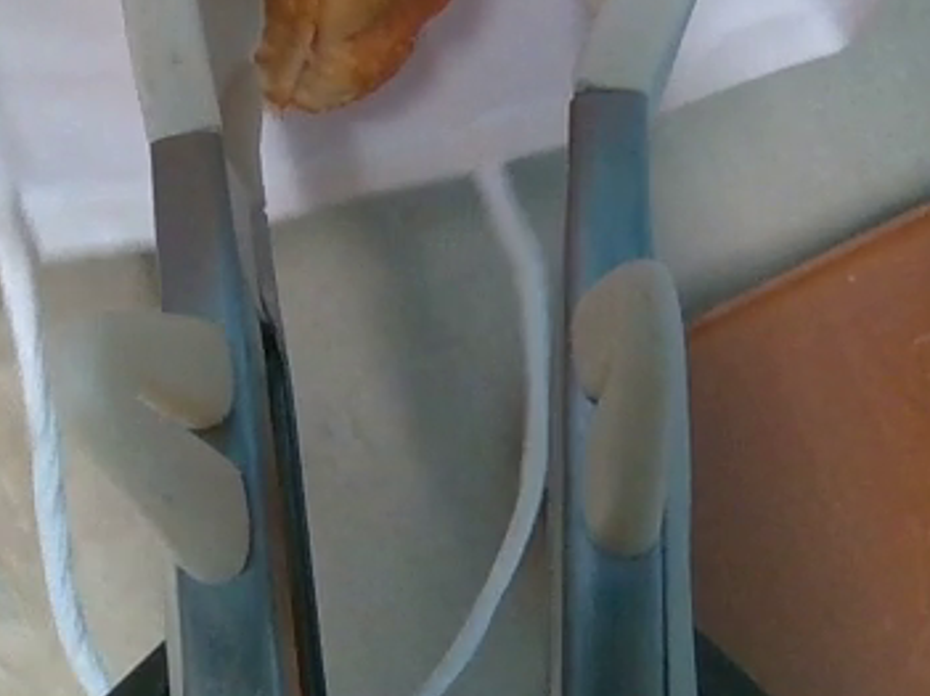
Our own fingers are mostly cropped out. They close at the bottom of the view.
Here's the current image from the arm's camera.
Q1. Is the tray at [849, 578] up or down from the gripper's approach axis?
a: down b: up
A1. a

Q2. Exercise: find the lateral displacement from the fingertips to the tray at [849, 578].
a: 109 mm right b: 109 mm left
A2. a

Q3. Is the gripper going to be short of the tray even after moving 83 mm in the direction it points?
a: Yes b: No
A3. a

